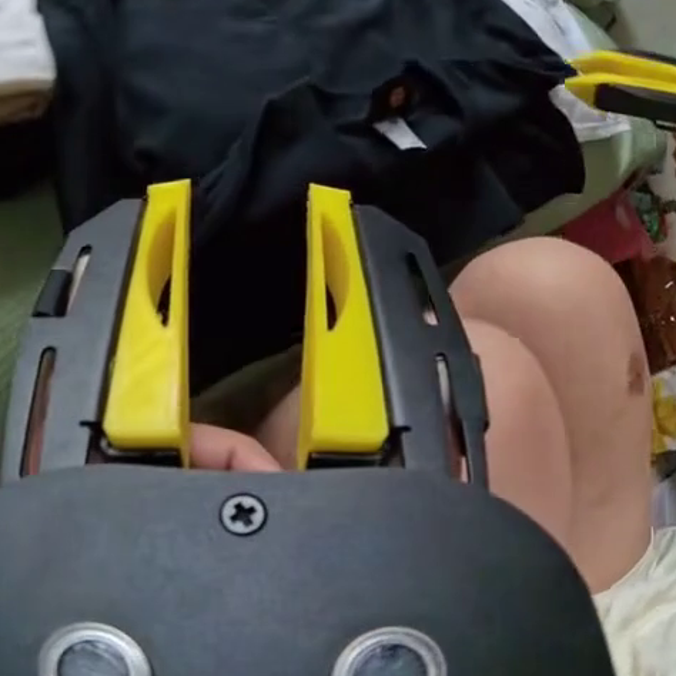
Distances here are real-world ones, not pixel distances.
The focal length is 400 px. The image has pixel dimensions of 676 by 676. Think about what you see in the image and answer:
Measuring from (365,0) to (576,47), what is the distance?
0.487 metres

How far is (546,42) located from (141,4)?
61.9 centimetres

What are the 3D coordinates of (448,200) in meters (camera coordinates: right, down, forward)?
(0.126, -0.143, 0.418)

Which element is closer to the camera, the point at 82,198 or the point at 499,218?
the point at 82,198

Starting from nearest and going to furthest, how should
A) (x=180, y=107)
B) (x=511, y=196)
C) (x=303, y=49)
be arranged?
(x=180, y=107) < (x=303, y=49) < (x=511, y=196)

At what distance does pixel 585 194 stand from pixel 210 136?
703mm

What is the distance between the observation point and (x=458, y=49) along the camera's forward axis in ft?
1.583

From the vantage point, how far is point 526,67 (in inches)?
17.79

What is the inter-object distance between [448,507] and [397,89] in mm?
381

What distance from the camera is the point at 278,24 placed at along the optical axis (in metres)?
0.373

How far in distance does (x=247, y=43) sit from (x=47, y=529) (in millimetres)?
466

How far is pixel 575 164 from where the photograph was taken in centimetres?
50.6

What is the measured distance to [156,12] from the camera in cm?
29.6

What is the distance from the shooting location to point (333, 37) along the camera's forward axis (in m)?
0.402

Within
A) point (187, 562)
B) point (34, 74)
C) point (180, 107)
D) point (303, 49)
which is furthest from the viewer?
point (303, 49)

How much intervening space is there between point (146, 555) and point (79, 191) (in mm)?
255

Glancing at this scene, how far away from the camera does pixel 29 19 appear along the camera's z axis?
0.167 m

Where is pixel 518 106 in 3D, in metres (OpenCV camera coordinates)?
(0.259, -0.286, 0.456)

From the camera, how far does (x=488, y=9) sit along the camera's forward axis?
0.459 meters

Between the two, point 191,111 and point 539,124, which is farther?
point 539,124

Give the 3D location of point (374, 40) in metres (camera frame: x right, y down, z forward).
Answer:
(0.066, -0.382, 0.432)

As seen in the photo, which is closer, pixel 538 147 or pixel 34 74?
pixel 34 74

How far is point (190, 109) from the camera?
1.005ft
